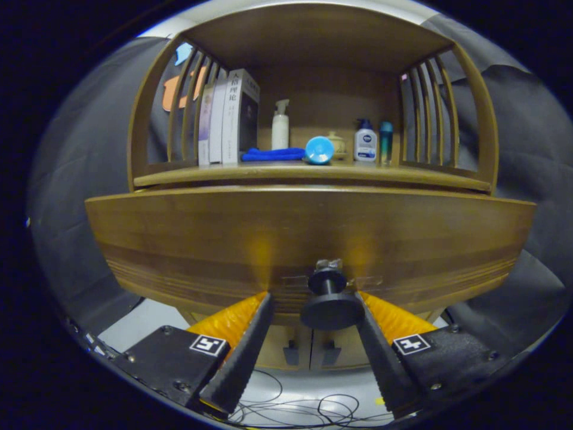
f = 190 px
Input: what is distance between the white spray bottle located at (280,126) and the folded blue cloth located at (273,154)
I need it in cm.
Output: 12.9
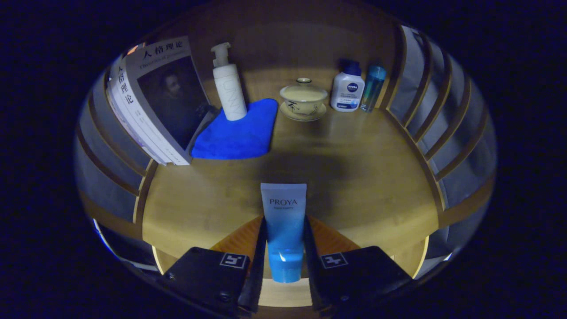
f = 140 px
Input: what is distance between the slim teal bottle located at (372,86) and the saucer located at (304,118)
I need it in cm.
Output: 18.0
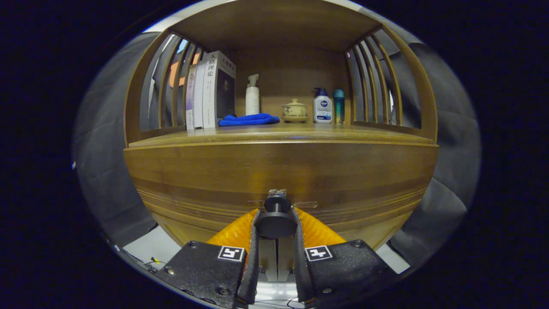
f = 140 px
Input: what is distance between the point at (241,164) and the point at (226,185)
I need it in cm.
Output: 3.2
